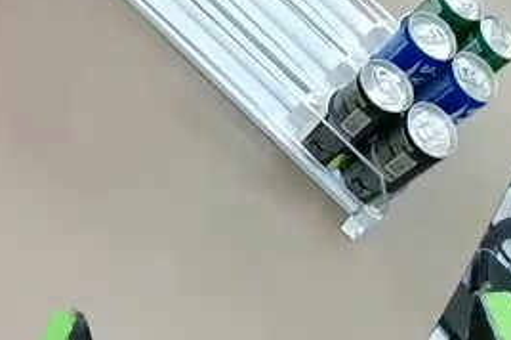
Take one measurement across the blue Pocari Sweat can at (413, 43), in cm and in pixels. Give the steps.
Real span ≈ 5.7 cm
Edges: (397, 29), (445, 70)
Span in the image = √((445 - 397)² + (70 - 29)²) = 63 px
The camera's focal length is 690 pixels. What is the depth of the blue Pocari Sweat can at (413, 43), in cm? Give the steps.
Depth = focal length · real span / span in the image = 690 · 5.7 / 63 = 62.4 cm
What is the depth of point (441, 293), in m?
0.650
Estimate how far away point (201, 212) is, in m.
0.595
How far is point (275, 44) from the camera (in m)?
0.706
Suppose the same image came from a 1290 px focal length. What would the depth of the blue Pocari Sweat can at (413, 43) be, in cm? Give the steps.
Depth = focal length · real span / span in the image = 1290 · 5.7 / 63 = 116.7 cm
